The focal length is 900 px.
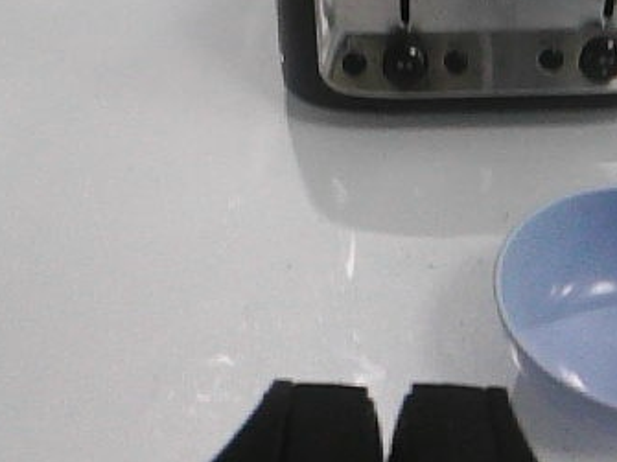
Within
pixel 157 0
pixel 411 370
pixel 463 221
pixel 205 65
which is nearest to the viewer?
pixel 411 370

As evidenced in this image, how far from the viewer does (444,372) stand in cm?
42.7

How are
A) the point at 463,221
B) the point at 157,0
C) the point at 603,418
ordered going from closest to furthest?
the point at 603,418 → the point at 463,221 → the point at 157,0

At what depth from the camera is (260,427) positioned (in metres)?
0.103

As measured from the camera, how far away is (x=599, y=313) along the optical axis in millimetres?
434

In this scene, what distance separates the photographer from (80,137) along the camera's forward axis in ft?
1.914

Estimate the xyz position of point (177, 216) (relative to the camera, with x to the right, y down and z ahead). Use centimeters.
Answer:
(-7.4, -0.8, 52.2)

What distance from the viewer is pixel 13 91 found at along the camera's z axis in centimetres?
62.4

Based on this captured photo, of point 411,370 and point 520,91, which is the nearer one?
point 411,370

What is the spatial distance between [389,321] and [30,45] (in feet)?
1.187

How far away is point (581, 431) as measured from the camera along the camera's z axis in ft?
1.303

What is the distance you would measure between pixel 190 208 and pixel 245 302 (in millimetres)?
82

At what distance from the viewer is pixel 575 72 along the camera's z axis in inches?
20.55

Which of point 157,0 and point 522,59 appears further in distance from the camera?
point 157,0

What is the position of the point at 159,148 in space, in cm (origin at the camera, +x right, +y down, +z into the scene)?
(-9.1, -5.1, 56.8)

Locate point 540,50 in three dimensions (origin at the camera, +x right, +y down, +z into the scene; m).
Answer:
(0.136, -0.106, 0.520)

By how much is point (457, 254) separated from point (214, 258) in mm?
132

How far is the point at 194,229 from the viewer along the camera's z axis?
0.514 m

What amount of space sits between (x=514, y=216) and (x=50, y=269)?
0.254m

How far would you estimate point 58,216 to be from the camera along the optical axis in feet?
1.744

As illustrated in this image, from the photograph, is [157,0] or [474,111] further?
[157,0]

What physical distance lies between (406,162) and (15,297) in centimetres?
22.9

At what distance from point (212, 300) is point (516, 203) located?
0.178m
